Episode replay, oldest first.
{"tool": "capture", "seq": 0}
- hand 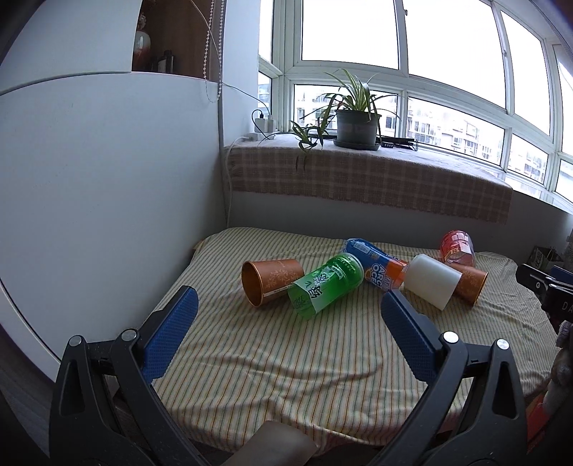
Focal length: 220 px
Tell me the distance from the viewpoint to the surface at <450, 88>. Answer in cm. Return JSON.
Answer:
{"answer_cm": 86.9}
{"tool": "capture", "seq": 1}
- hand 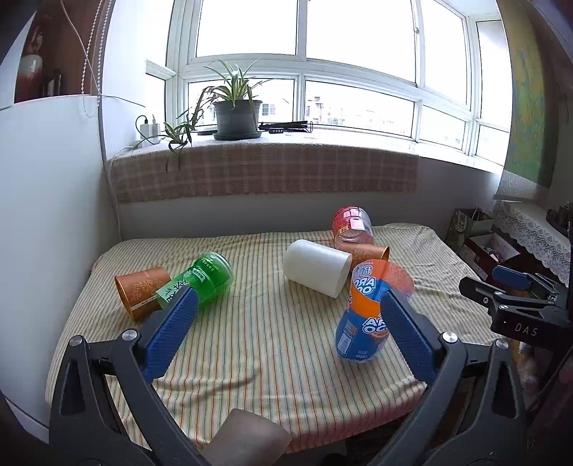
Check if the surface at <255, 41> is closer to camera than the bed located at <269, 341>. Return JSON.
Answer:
{"answer": false}
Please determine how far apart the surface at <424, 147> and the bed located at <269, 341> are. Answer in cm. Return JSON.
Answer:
{"answer_cm": 164.3}
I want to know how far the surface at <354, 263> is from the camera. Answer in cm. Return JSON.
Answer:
{"answer_cm": 35.5}
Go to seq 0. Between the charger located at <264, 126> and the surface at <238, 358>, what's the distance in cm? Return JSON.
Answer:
{"answer_cm": 70.9}
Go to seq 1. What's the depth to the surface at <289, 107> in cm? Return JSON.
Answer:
{"answer_cm": 117.4}
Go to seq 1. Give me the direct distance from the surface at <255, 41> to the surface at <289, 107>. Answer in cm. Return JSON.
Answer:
{"answer_cm": 47.7}
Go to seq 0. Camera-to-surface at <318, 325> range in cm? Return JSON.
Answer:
{"answer_cm": 30.1}
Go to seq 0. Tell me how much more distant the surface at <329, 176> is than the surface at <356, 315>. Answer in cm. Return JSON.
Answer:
{"answer_cm": 24.9}
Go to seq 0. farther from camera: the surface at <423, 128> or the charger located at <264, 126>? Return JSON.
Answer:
{"answer": "surface at <423, 128>"}
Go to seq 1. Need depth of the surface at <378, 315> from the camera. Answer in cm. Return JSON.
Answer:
{"answer_cm": 18.6}
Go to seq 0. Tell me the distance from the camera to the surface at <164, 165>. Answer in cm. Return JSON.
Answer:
{"answer_cm": 39.1}
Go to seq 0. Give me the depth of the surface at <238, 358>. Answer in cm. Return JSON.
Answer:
{"answer_cm": 24.3}
